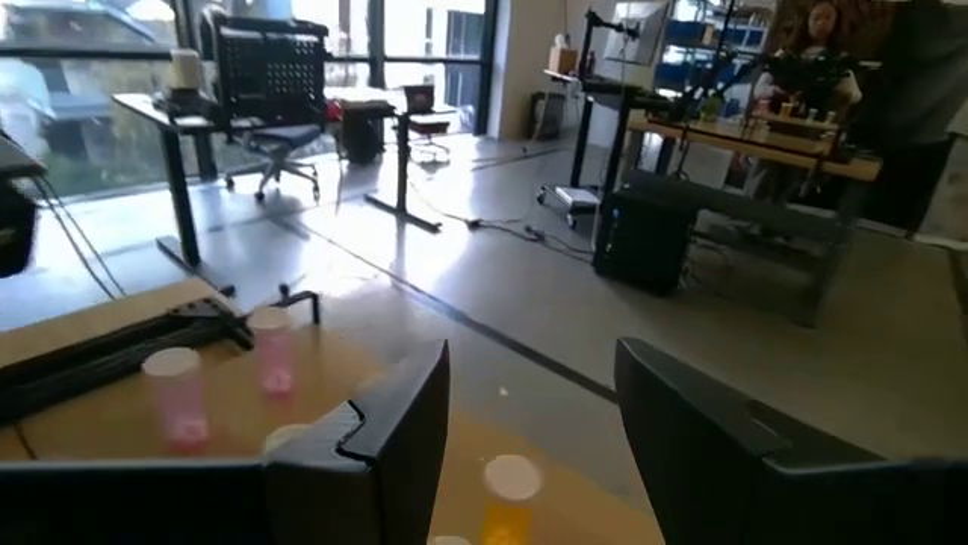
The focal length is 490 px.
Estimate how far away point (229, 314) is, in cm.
65.2
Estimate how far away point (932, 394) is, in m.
2.170
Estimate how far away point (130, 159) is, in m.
3.134
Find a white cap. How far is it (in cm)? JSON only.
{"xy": [511, 476], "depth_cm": 23.6}
